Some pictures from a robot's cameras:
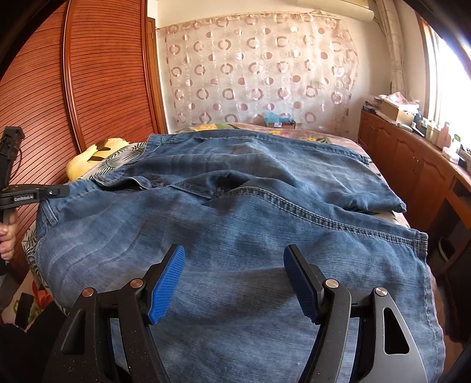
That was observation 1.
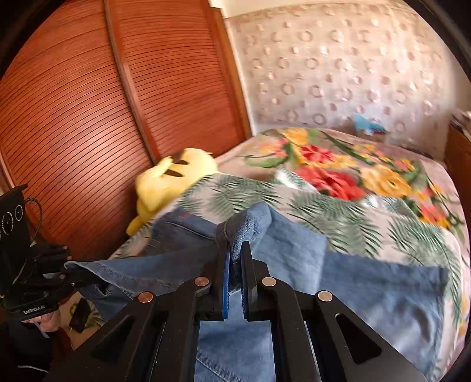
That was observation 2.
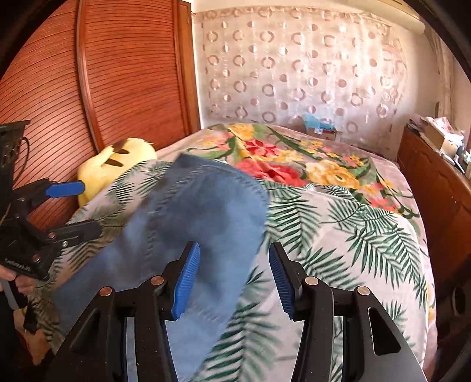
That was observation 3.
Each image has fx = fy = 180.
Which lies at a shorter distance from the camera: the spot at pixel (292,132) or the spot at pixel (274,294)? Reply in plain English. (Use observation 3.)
Closer: the spot at pixel (274,294)
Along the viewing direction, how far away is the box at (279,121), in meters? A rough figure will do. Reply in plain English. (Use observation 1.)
Roughly 1.7 metres from the viewpoint.
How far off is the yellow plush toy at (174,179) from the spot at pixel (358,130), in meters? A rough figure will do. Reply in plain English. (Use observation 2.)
That's roughly 1.6 metres.
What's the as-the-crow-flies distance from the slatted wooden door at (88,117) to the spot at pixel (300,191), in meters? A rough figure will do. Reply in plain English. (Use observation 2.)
I'd say 0.8 metres.
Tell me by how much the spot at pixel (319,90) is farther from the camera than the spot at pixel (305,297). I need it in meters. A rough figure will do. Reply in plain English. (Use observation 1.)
Roughly 1.4 metres.
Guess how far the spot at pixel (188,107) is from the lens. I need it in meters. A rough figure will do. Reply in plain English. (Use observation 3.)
1.2 metres from the camera.
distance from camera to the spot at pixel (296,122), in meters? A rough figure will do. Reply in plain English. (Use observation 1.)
Maybe 1.8 metres.
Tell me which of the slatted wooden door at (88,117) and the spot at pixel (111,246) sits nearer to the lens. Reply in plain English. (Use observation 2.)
The nearer one is the slatted wooden door at (88,117).
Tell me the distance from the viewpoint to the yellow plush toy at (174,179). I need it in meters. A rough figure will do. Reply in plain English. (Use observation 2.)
The camera is 0.7 metres from the yellow plush toy at (174,179).
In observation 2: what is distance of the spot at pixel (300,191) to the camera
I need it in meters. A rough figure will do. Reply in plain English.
The camera is 0.4 metres from the spot at pixel (300,191).
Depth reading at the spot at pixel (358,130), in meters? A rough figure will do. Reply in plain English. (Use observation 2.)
That's 1.3 metres.
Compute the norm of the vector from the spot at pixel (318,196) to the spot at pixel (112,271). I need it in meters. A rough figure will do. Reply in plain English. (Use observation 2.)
0.3 metres or so.
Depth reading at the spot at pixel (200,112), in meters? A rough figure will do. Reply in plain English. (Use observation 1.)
2.0 metres, roughly.
